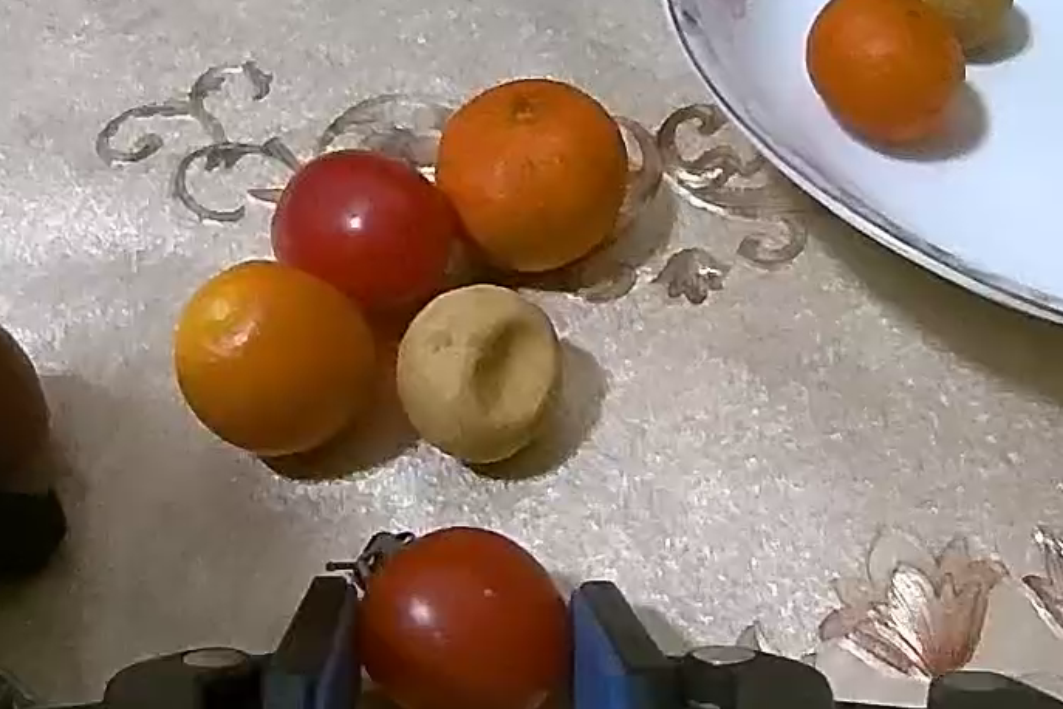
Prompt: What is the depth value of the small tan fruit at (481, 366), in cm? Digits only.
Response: 17.8

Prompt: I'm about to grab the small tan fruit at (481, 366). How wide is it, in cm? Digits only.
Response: 2.5

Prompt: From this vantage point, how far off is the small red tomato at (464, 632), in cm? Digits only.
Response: 13.1

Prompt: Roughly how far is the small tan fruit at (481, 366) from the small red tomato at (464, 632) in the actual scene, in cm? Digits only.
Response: 5.6

